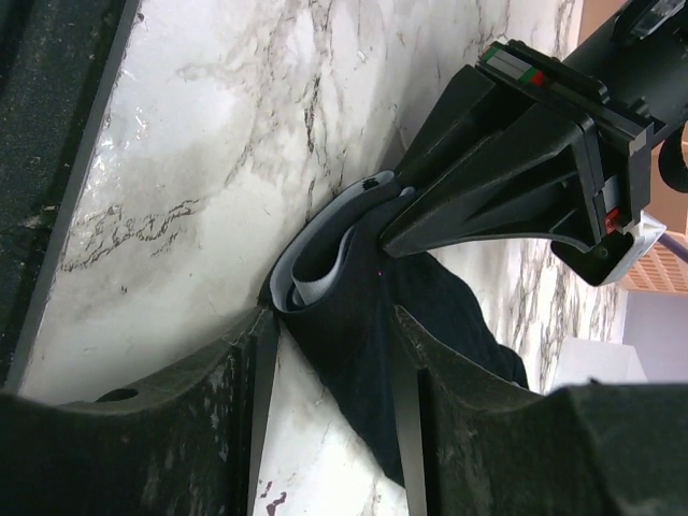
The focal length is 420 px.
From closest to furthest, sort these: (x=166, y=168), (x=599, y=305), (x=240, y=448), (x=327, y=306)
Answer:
(x=240, y=448) → (x=166, y=168) → (x=327, y=306) → (x=599, y=305)

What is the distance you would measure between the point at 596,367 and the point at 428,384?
373 millimetres

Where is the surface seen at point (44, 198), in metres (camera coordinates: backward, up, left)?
(-0.105, 0.016, 0.076)

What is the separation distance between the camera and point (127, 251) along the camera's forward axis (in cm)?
11.9

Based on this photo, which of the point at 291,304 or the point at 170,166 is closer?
the point at 170,166

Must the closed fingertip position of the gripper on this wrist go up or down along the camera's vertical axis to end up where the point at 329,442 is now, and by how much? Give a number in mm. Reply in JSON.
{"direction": "down", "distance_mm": 59}

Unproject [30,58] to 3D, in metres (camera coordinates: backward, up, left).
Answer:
(-0.101, 0.049, 0.077)

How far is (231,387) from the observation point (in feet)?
0.301

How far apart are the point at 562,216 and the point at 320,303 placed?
0.125 meters

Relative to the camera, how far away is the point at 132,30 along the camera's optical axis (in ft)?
0.385

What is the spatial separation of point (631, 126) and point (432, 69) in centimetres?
11.4

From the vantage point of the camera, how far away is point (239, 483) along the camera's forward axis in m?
0.098

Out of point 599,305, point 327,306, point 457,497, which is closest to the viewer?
point 457,497

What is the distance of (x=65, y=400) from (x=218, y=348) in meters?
0.047

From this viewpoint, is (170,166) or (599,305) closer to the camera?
(170,166)

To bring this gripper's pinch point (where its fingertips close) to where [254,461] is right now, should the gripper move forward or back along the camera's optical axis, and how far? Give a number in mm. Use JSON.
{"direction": "back", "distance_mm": 37}

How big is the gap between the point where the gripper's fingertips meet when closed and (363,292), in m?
0.024

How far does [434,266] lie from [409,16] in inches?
4.93

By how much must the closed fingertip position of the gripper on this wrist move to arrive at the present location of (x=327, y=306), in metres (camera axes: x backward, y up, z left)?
(-0.003, 0.003, 0.001)

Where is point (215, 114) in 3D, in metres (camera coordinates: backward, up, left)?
(-0.137, 0.048, 0.043)

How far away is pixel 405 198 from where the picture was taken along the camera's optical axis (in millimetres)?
174

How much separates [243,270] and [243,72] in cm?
6.8

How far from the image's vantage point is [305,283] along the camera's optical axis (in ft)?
0.494

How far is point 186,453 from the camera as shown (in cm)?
6.7

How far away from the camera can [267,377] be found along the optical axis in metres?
0.130

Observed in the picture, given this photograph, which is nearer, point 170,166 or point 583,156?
point 170,166

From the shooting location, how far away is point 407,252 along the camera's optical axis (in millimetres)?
177
